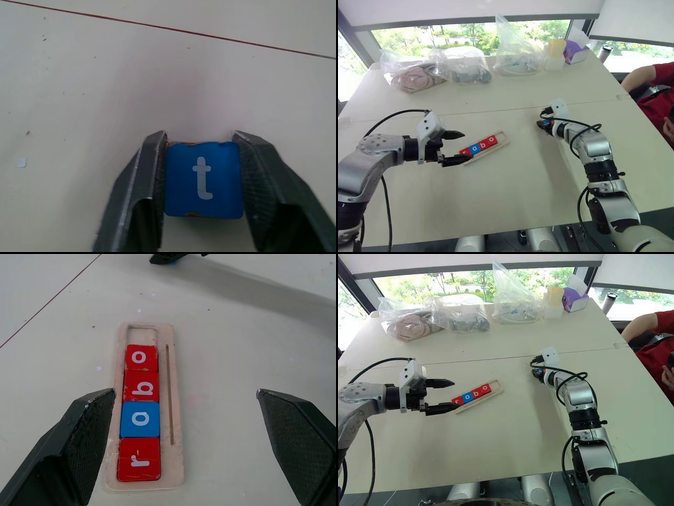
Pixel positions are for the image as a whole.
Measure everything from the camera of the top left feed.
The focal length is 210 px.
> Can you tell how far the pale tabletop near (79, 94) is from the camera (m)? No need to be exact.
0.12
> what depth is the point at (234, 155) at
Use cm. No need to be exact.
9
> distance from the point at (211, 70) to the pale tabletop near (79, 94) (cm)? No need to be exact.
8
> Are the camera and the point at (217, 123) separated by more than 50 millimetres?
Yes
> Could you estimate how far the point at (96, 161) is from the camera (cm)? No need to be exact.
10
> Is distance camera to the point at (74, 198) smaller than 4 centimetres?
No
